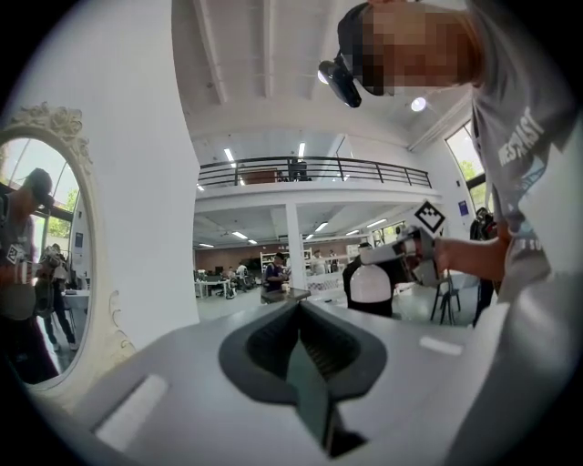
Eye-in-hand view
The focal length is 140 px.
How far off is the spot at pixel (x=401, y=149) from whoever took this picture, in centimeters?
About 426 cm.
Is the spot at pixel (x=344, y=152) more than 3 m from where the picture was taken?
Yep
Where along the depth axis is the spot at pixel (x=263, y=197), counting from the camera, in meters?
Roughly 3.03 m.
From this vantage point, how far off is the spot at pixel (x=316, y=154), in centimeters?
It's 580 cm away.
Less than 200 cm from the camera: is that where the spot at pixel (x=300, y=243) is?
Nope
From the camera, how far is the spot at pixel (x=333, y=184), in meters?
About 3.23 m from the camera.
